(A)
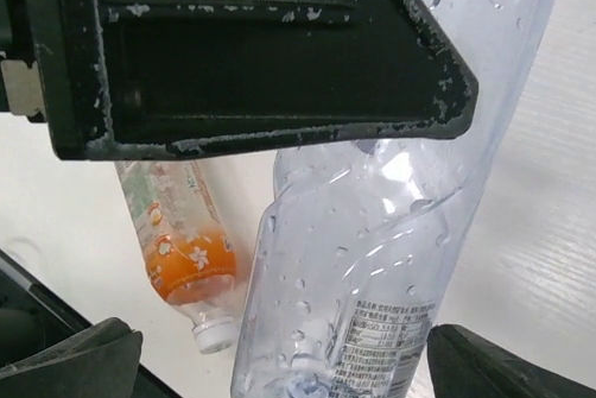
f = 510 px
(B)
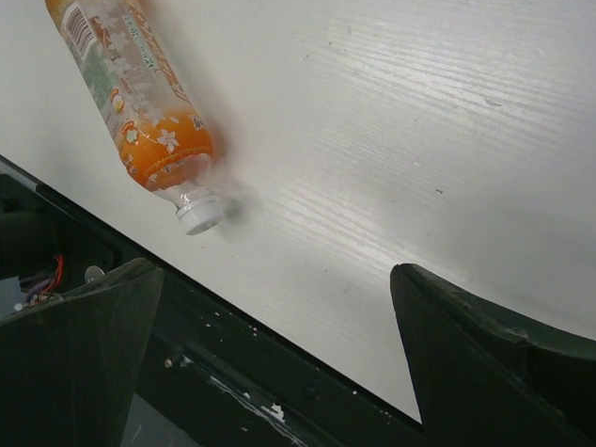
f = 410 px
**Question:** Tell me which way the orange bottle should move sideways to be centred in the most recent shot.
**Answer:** Right

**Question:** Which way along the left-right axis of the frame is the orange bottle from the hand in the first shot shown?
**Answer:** Left

